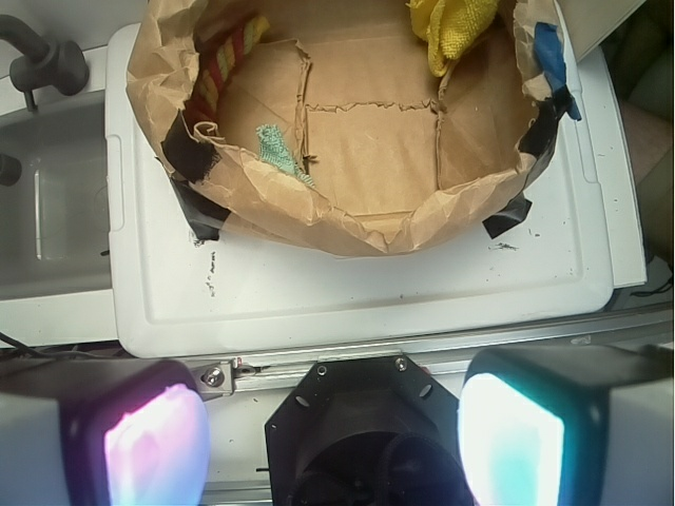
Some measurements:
Q1. How long would a straight line from the light teal cloth at <282, 154> to the yellow cloth at <456, 25> be?
A1. 151 mm

Q2. How long would a straight line from the spot at pixel <307, 275> to the spot at pixel <248, 428> be?
A2. 133 mm

Q3. How long would a straight line from the spot at pixel <642, 328> to the spot at pixel <145, 37> be?
A3. 427 mm

Q4. How long would a straight line from the spot at pixel <99, 314> to the spot at pixel <614, 159> be?
A4. 469 mm

